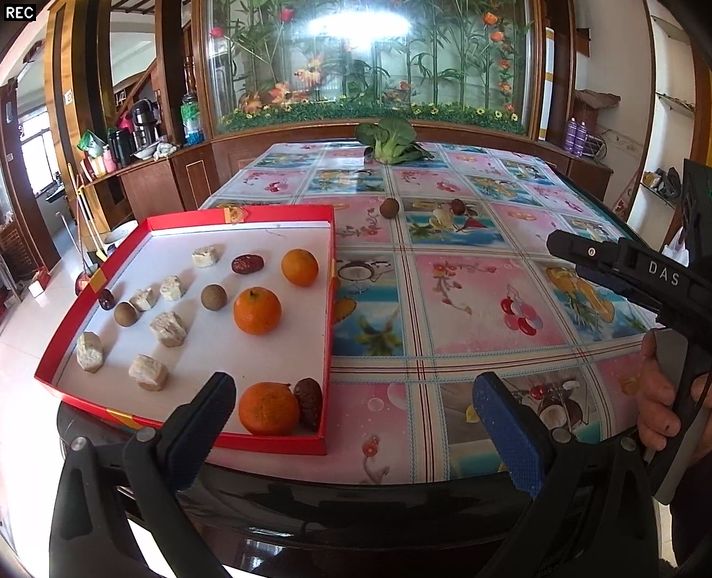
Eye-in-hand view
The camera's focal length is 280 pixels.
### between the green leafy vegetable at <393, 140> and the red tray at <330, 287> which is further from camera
The green leafy vegetable lies farther out.

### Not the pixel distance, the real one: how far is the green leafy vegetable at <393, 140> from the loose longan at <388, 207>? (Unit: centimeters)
The distance is about 25.4 cm.

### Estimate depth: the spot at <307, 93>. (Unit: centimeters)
I'd estimate 113.9 cm.

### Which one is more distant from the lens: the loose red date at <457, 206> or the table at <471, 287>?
It would be the loose red date.

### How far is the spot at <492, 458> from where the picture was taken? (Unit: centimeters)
Looks like 12.6 cm.

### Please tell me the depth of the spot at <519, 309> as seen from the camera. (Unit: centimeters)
It's roughly 21.8 cm from the lens.

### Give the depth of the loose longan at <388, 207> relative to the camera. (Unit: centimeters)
Roughly 33.3 cm from the viewpoint.

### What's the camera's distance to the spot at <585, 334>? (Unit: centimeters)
Roughly 19.0 cm from the viewpoint.

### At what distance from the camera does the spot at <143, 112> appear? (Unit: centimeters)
Roughly 108.4 cm.

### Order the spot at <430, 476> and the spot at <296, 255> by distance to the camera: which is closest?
Pretty sure it's the spot at <430, 476>.

